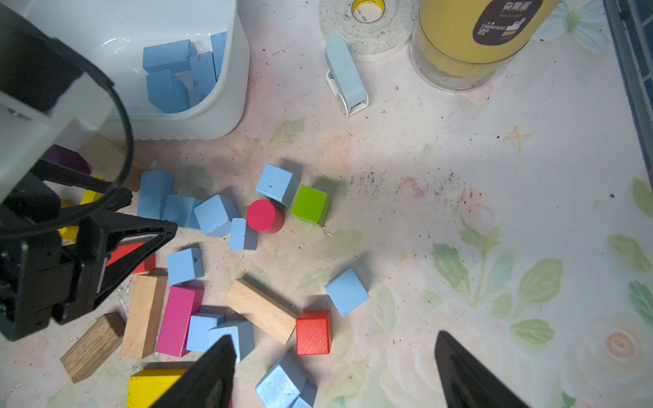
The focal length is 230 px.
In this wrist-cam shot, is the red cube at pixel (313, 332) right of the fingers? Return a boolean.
False

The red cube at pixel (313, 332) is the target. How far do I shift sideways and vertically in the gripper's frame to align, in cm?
Left: 1.6 centimeters; down: 9.5 centimeters.

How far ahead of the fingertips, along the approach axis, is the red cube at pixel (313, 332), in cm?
About 7.7 centimeters.

